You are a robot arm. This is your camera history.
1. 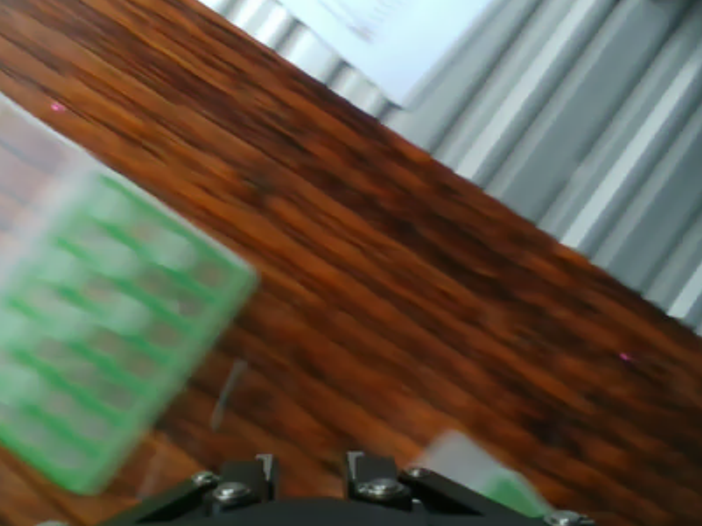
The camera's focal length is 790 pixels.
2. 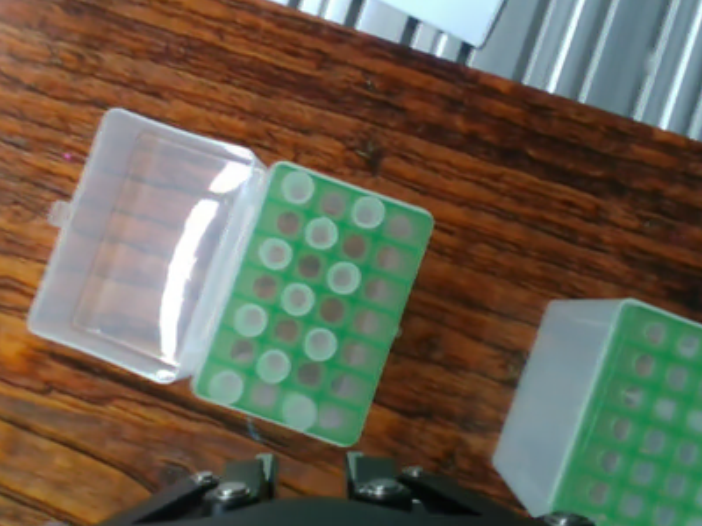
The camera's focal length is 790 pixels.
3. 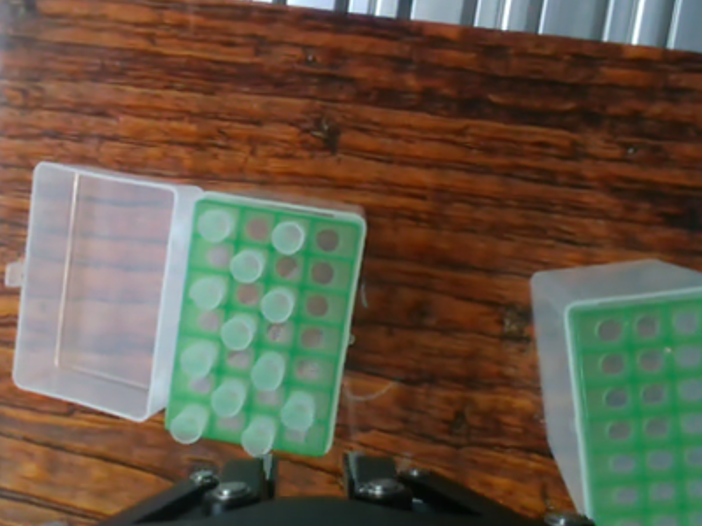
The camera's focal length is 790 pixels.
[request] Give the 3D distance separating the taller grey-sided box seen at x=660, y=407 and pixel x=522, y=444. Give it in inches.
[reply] Approximately 6.3 inches.
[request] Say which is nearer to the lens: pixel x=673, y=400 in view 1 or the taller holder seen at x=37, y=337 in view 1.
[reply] The taller holder seen at x=37, y=337 in view 1.
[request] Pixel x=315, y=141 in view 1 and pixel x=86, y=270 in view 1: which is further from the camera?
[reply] Pixel x=315, y=141 in view 1.
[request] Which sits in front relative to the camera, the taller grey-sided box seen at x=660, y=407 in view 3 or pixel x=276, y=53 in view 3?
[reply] The taller grey-sided box seen at x=660, y=407 in view 3.
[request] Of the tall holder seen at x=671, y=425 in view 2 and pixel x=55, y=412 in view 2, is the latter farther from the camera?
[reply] Yes.
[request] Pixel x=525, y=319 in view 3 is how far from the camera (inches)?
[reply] Approximately 20.7 inches.
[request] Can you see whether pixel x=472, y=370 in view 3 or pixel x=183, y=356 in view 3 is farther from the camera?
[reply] Pixel x=472, y=370 in view 3.
